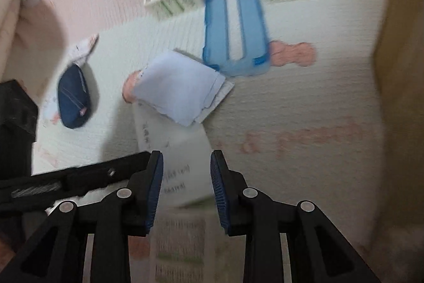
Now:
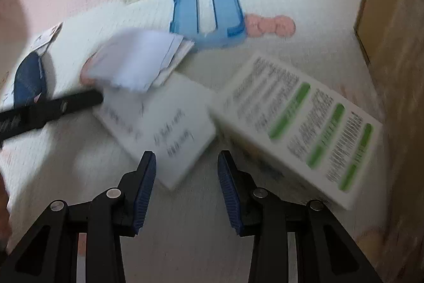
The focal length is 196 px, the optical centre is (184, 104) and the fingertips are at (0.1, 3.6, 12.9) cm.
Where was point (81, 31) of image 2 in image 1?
[118, 46]
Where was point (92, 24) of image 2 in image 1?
[129, 40]
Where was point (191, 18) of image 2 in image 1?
[221, 44]
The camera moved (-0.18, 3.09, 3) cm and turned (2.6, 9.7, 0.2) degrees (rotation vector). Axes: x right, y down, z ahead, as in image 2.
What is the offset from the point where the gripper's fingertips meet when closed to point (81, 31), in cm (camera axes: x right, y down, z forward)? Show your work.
Same point in image 1: (118, 46)
Lens distortion: too large to triangulate
Depth: about 26.4 cm
Right of the camera: about -16.4 cm
Down from the camera: about -11.4 cm
Offset = (right, down, depth) - fingertips = (-16.4, -11.4, 26.4) - (0.1, 3.6, 12.9) = (-16.5, -15.0, 13.5) cm
Would closing now pinch that exact spot? no
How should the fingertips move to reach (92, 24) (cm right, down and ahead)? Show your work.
Same point in image 1: (129, 40)
Lens distortion: too large to triangulate
Depth: about 26.5 cm
Right of the camera: about -14.6 cm
Down from the camera: about -12.6 cm
Offset = (right, down, depth) - fingertips = (-14.6, -12.6, 26.5) - (0.1, 3.6, 12.9) = (-14.7, -16.2, 13.6) cm
Would closing now pinch that exact spot? no
